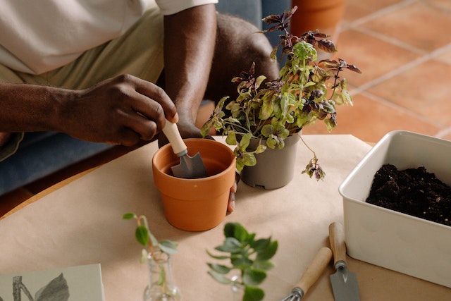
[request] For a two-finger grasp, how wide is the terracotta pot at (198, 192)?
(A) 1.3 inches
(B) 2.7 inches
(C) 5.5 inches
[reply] C
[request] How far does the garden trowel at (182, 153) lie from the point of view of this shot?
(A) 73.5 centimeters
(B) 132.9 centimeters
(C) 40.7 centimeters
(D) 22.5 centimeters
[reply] B
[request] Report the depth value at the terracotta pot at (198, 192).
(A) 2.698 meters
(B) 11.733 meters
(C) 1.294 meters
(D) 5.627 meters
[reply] C
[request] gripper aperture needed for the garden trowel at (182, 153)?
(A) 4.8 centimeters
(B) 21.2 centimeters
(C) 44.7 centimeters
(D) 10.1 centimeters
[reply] A
